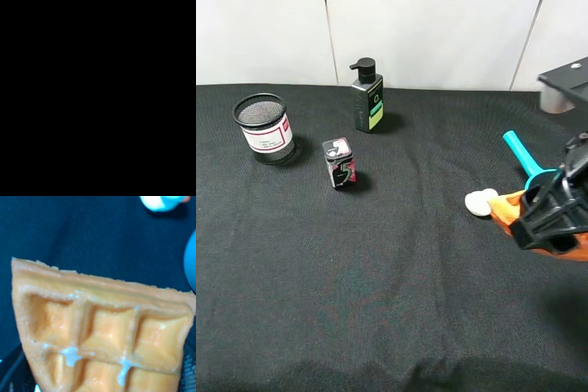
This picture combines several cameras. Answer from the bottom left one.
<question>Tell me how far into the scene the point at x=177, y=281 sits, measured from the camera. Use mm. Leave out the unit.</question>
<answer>277</answer>
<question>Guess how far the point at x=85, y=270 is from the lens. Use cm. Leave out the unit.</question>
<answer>27.2</answer>
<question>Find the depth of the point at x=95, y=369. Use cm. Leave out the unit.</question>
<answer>9.7</answer>
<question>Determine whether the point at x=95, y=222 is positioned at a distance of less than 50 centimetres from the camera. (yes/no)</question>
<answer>Yes.</answer>
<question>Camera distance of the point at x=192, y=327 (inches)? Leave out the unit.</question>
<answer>11.2</answer>
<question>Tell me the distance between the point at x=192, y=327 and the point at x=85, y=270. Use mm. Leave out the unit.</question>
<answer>137</answer>
